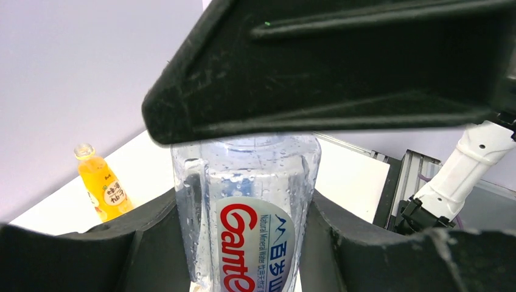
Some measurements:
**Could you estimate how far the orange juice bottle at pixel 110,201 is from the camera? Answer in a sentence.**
The camera is separated from the orange juice bottle at pixel 110,201 by 50.7 centimeters.

